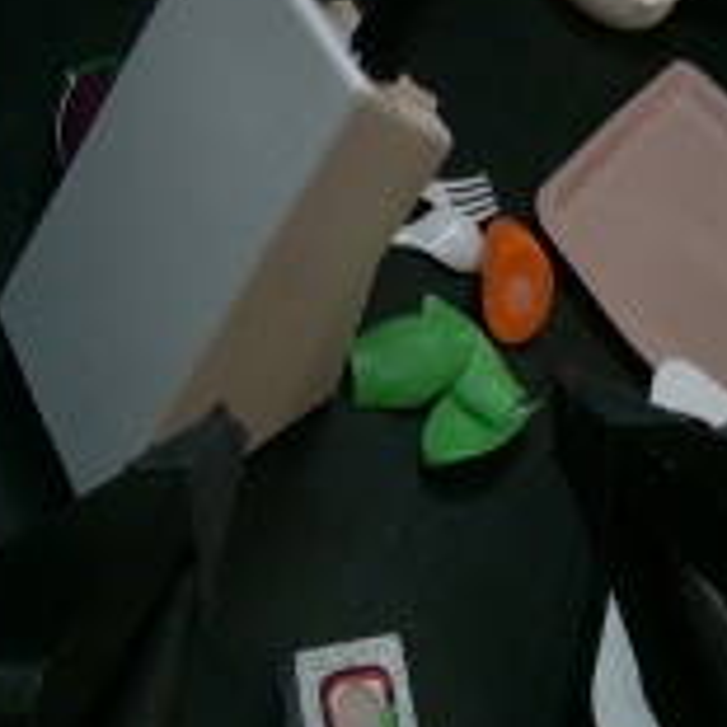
Query: Say whether the surface at (405,612) sits closer to the lens than the surface at (691,297) does. True or false?
Result: true
Query: What is the Euclidean distance between the surface at (630,110) and the pink board at pixel (705,208)? (in m) Leave out the unit.
Result: 0.072
Query: How far back from the lens is the pink board at pixel (705,208)? (in m) Leave out the unit.
Result: 0.492
Query: How far is the surface at (691,297) to the surface at (82,16)? (in m) Leave out the unit.
Result: 0.387
Query: Which is closer: the surface at (269,274), the surface at (82,16)?
Result: surface at (269,274)
